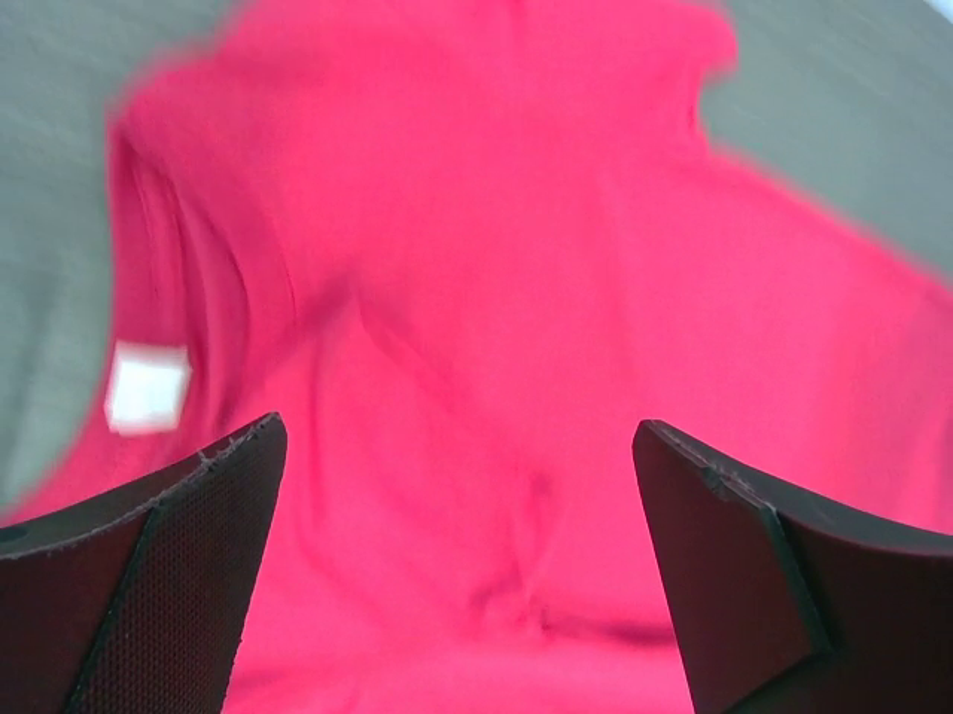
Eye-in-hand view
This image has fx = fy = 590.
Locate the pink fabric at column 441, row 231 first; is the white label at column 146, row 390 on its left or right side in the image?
left

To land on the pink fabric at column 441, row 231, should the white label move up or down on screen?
up

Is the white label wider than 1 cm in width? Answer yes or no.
yes

